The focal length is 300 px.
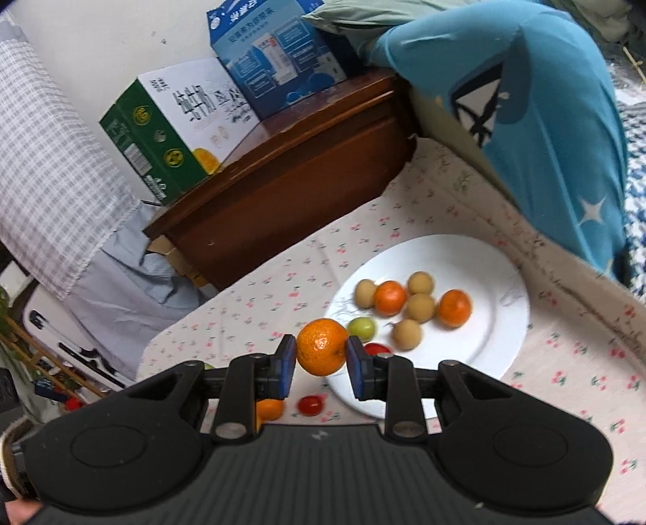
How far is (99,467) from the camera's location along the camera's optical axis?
0.036 meters

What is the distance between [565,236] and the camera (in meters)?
0.151

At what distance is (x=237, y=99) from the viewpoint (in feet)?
1.840

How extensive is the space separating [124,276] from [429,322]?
0.667 m

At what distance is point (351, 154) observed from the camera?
0.413 m

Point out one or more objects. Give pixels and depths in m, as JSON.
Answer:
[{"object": "white plate", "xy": [500, 323], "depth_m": 0.214}, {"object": "orange mandarin", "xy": [322, 346], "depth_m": 0.144}]

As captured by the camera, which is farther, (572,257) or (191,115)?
(191,115)

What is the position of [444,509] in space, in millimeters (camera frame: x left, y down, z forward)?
(-20, 38, 34)

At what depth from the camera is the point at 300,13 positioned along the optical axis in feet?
1.311

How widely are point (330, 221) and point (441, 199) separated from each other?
199 millimetres

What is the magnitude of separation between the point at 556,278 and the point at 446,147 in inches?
8.07

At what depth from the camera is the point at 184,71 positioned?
40.3 centimetres

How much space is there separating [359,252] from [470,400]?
330 millimetres

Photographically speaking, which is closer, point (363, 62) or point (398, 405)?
point (398, 405)

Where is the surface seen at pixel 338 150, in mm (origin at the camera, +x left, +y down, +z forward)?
(-28, -174, 408)

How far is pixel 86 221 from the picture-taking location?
550 mm

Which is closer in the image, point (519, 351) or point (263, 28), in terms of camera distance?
point (519, 351)

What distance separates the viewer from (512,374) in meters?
0.187
